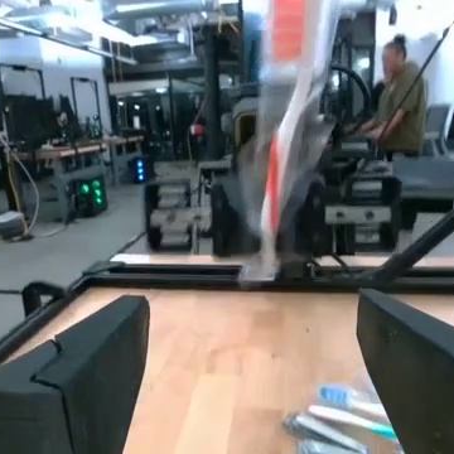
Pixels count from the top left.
In the wrist camera, up or down from the end effector centerline, how far is the toothbrush at (329, 414)?

down 232 millimeters

How much farther forward along the approach axis is the toothbrush at (329, 414) than the fingertips?

about 199 millimeters

The toothbrush at (329, 414) is to the right of the end effector, true? (Y/N)

Y

